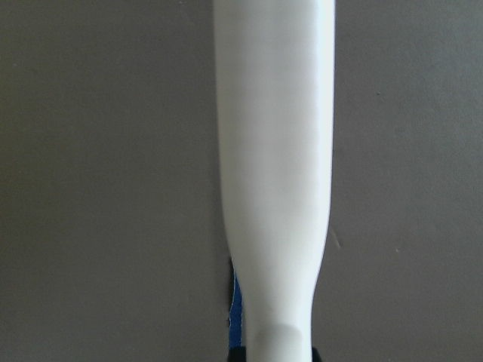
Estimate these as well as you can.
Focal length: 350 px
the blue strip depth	286 millimetres
